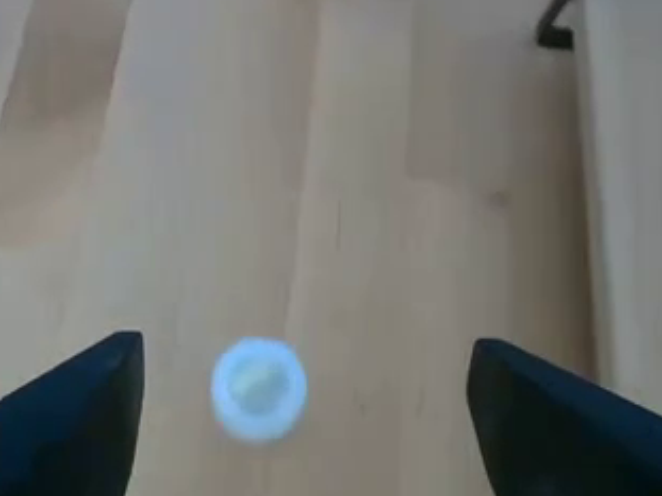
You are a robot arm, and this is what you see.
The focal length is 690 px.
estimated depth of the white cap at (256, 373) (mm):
225
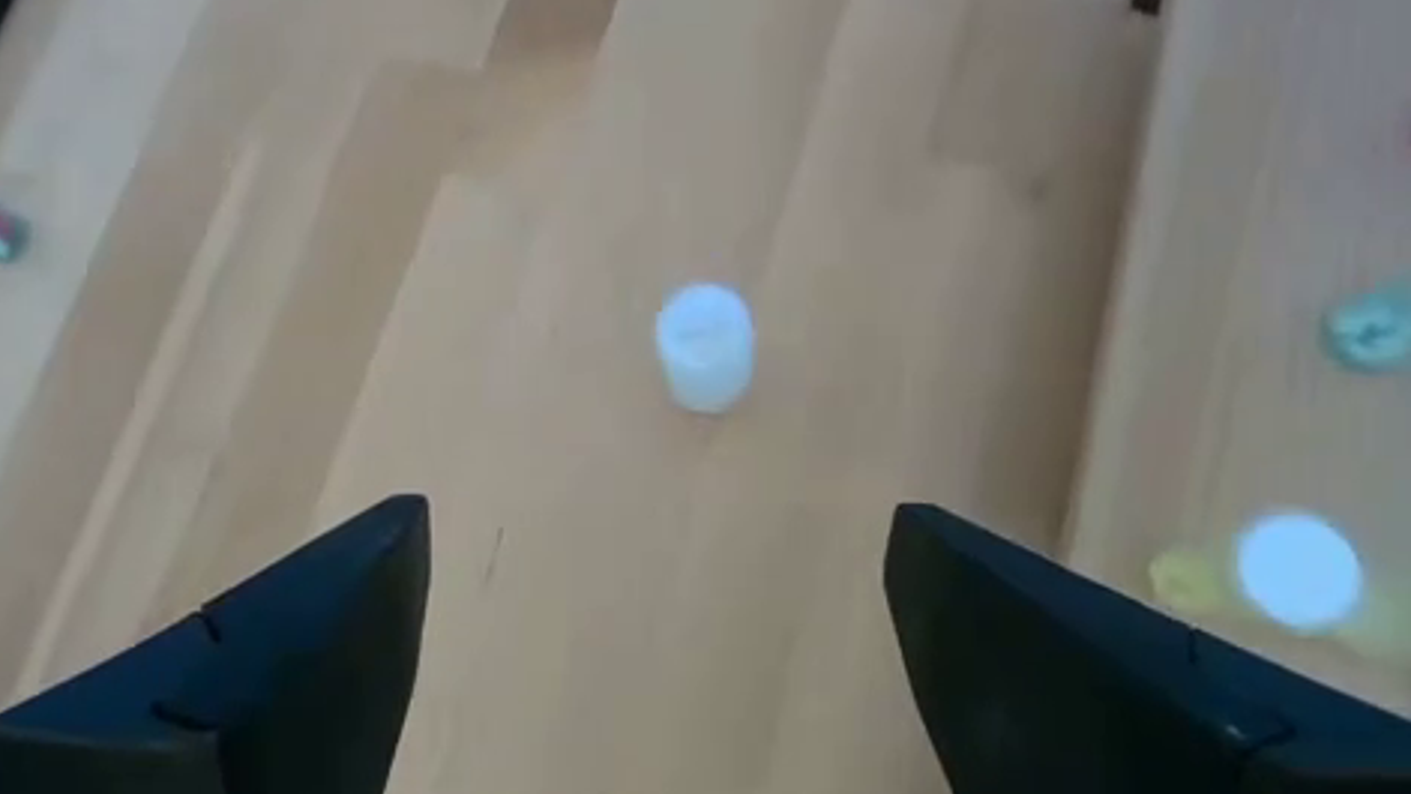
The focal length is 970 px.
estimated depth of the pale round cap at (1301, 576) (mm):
232
